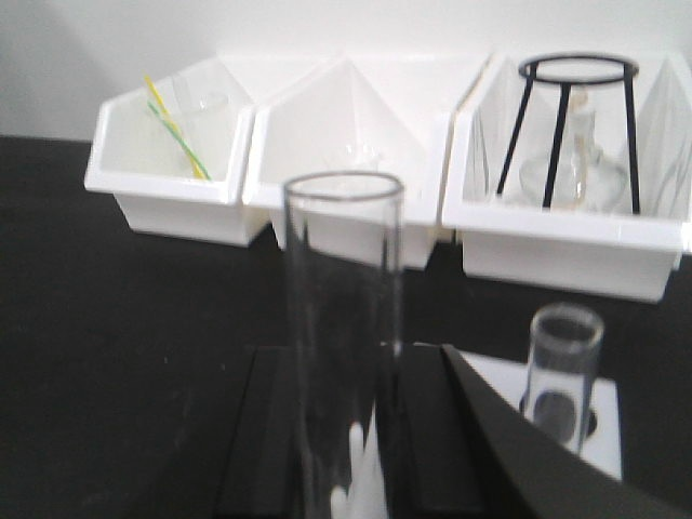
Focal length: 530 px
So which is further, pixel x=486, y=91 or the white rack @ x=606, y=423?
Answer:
pixel x=486, y=91
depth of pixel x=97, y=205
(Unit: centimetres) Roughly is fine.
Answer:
57 centimetres
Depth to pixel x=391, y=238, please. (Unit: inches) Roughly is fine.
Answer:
4 inches
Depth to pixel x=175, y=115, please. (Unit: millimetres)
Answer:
513 millimetres
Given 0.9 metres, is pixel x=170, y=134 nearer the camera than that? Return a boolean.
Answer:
true
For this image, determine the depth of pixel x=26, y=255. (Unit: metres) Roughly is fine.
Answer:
0.49 metres
